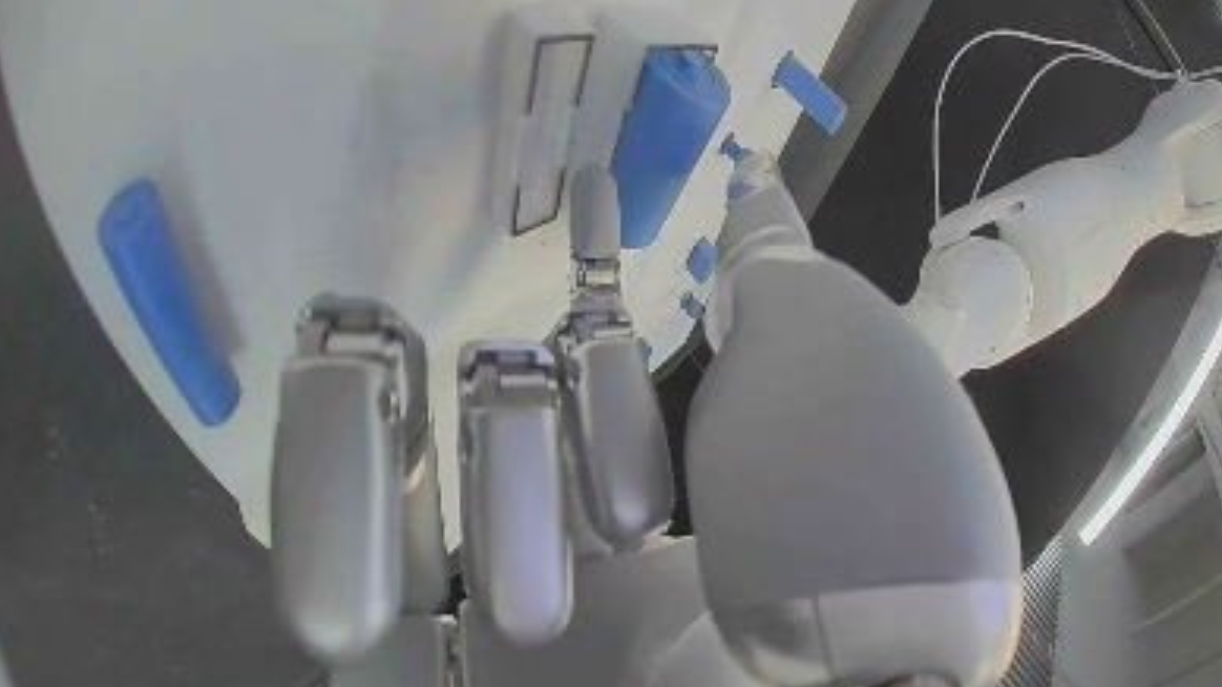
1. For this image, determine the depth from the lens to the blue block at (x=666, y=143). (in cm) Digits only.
13.5
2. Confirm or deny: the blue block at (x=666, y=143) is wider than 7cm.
no
